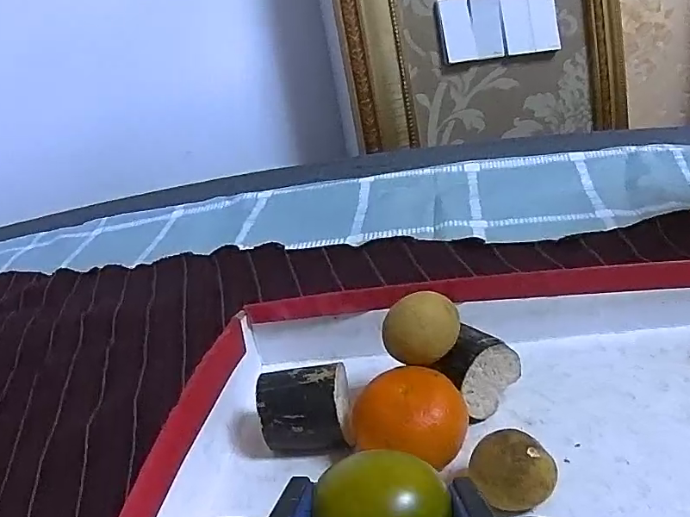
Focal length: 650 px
Would tapping the red-rimmed tray located at (181, 445) from the left move it closer to the middle of the image?
Answer: yes
A curtain is raised over the photo from its bottom edge. Which of the brown round fruit located at (512, 470) or the pale round fruit located at (421, 328) gets covered first?
Answer: the brown round fruit
Cropping away the upper part of the picture bit by bit, which of the pale round fruit located at (421, 328) or the brown round fruit located at (512, 470) is the last to remain?
Answer: the brown round fruit
